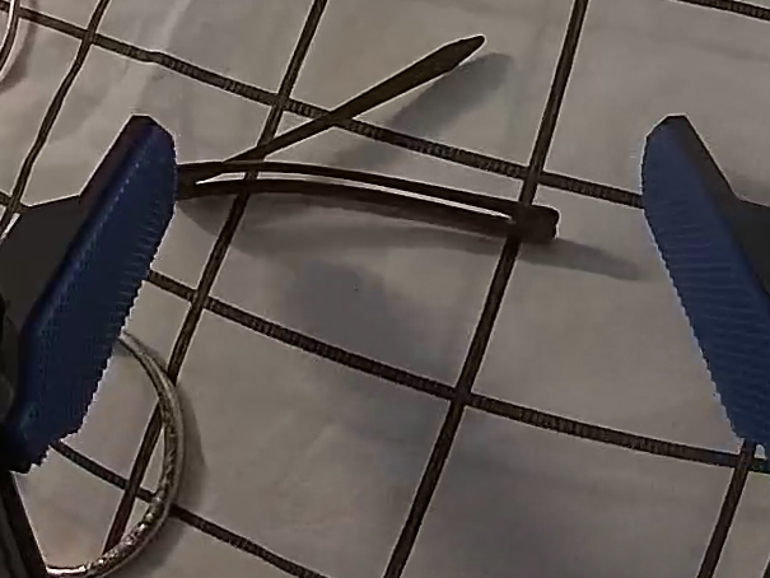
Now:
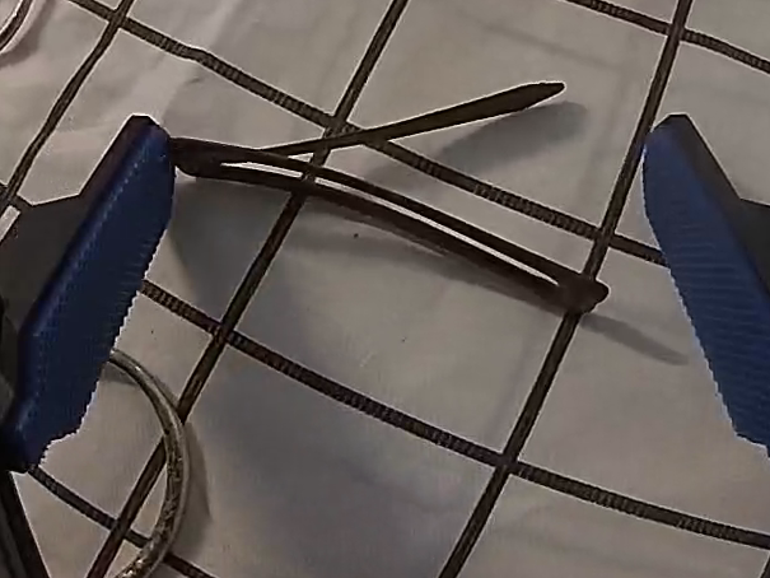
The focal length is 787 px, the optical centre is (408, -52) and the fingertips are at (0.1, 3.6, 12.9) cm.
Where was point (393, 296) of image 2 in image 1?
[348, 248]
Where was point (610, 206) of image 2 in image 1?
[537, 144]
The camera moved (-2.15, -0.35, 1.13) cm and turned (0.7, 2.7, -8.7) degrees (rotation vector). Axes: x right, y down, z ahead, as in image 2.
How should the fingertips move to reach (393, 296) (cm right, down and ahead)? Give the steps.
In image 1: (348, 248)
Lens distortion: noticeable, but triangulation still works here
Without the rotation = (348, 248) rotated by (-0.7, -2.7, 8.7) degrees = (264, 245)
Shift in x = 264 - 393 = -129 px
Pixels from centre = 264 - 408 = -144 px
Depth = (focal length × move right - pixels from centre × move ahead) / shift = (787 × (-2.15) - (-144) × 1.13) / (-129) = (-1692.05 - (-162.72)) / (-129) = -1529.33 / (-129) = 11.9 cm
Right of the camera ≈ -0.2 cm
Down from the camera ≈ 5.6 cm
From the fingertips = (right, down, depth) - fingertips = (-0.2, 5.6, 11.9) - (0.1, 3.6, 12.9) = (-0.3, 2.0, -1.0) cm
Is that point where the fingertips would close? maybe
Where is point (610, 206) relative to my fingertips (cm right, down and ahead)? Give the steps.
In image 1: (537, 144)
Lens distortion: noticeable, but triangulation still works here
Without the rotation = (537, 144) rotated by (-0.7, -2.7, 8.7) degrees = (468, 168)
Shift in x = 468 - 610 = -142 px
Pixels from centre = 468 - 408 = 60 px
Depth = (focal length × move right - pixels from centre × move ahead) / shift = (787 × (-2.15) - 60 × 1.13) / (-142) = (-1692.05 - 67.8) / (-142) = -1759.85 / (-142) = 12.4 cm
Right of the camera ≈ 3.4 cm
Down from the camera ≈ 4.3 cm
From the fingertips = (right, down, depth) - fingertips = (3.4, 4.3, 12.4) - (0.1, 3.6, 12.9) = (3.3, 0.7, -0.5) cm
Is that point where the fingertips would close? maybe
